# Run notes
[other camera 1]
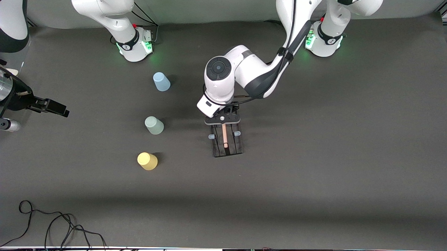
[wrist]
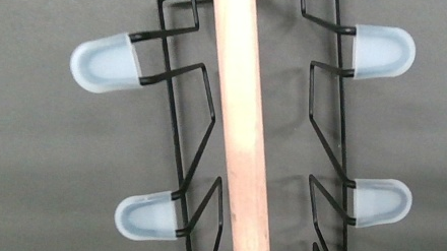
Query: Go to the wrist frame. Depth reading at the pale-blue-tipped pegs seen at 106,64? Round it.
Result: About 15 cm.
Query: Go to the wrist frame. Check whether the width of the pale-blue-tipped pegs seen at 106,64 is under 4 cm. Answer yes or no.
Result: Yes.
